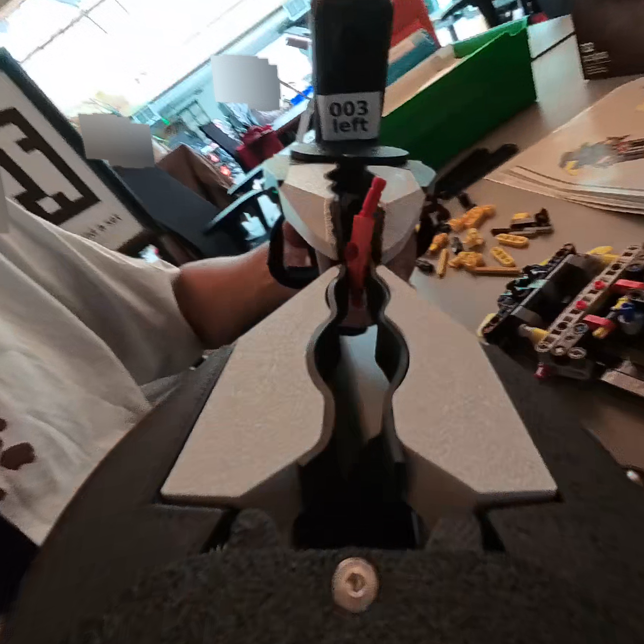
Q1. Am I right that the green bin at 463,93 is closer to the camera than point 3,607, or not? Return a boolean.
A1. False

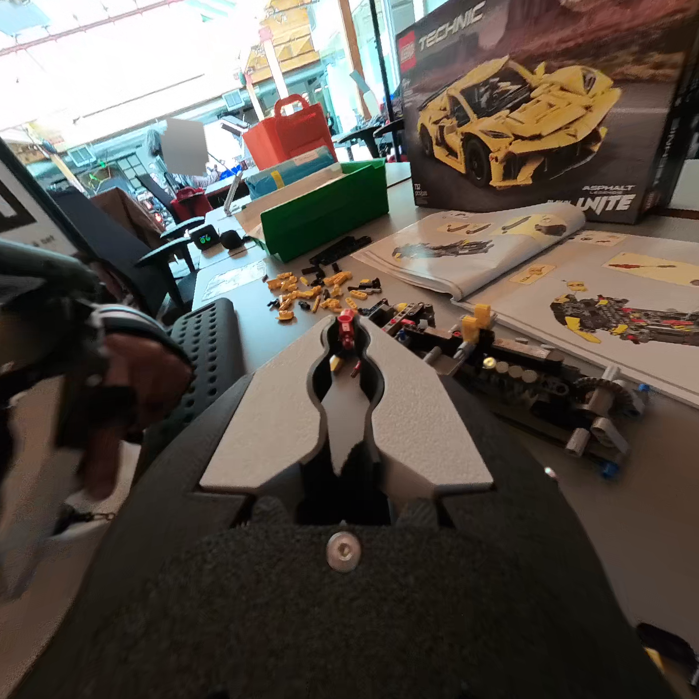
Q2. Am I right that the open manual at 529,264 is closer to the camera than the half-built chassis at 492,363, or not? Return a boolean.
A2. False

